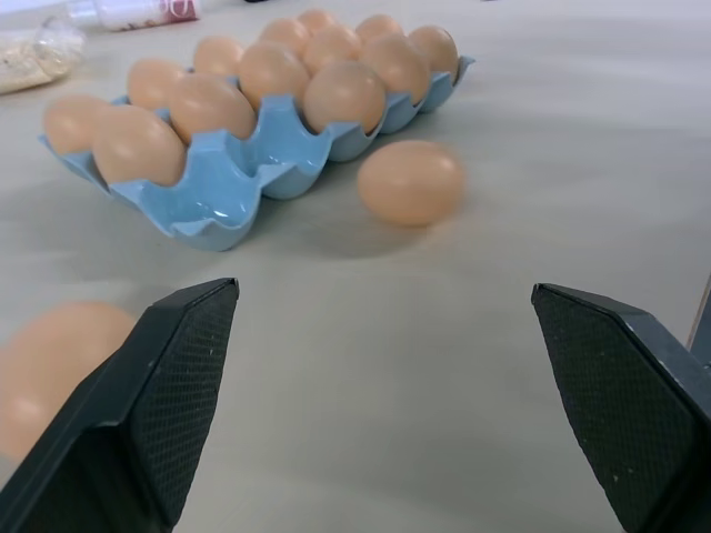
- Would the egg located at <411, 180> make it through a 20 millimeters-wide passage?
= no
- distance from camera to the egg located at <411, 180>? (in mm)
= 189
